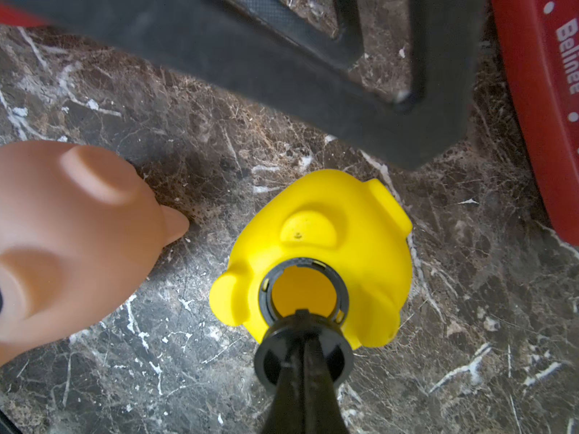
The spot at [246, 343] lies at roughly 8.8 in from the camera.
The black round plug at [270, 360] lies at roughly 3.7 in from the camera.
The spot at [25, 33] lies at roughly 8.3 in from the camera.
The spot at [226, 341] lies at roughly 8.8 in from the camera.
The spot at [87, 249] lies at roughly 5.0 in from the camera.
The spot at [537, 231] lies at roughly 8.3 in from the camera.
